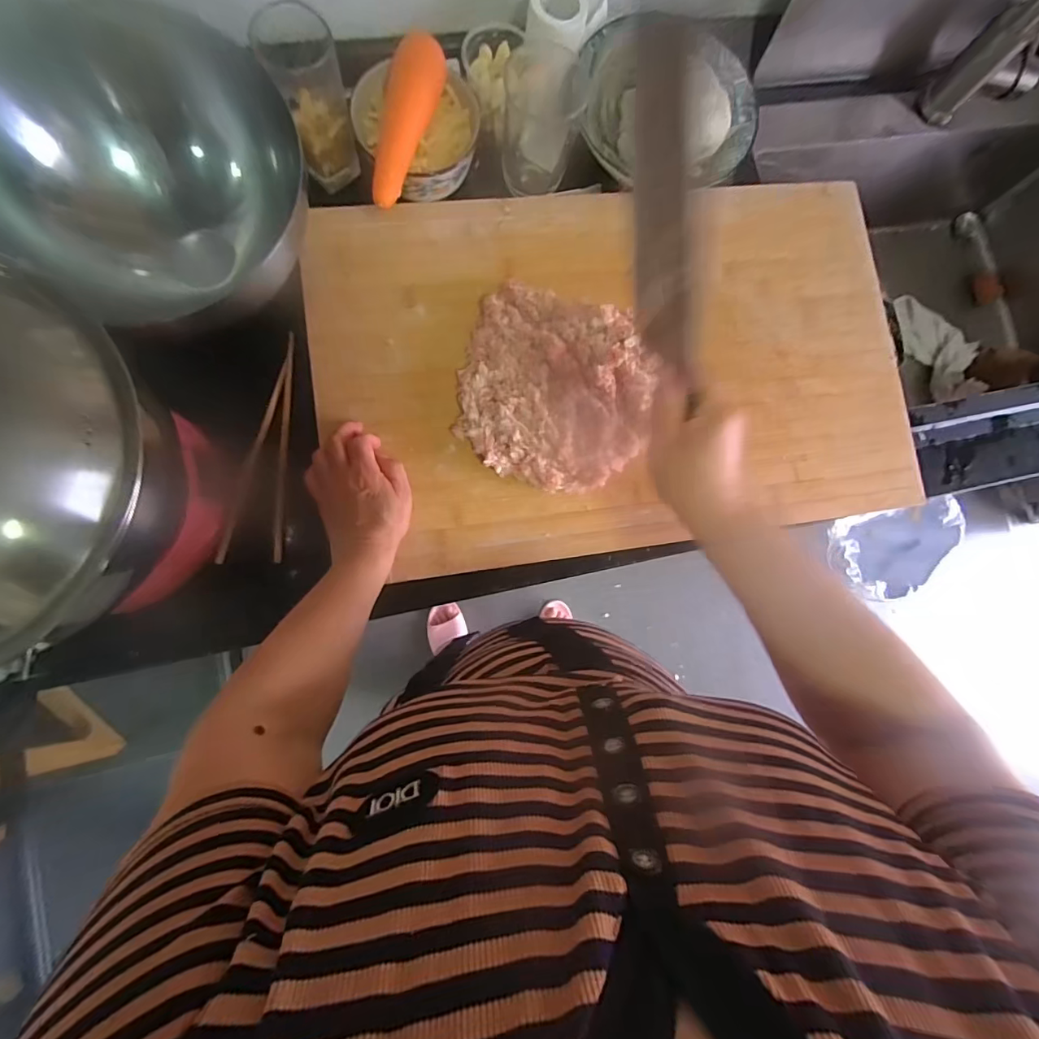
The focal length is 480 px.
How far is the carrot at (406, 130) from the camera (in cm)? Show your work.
Opposite edges: (429, 34), (383, 209)
Physical size ≈ 16.9 cm
Size in the image = √((429 - 383)² + (209 - 34)²) = 181 px
Depth = focal length × physical size / size in the image = 480 × 16.9 / 181 = 44.8 cm
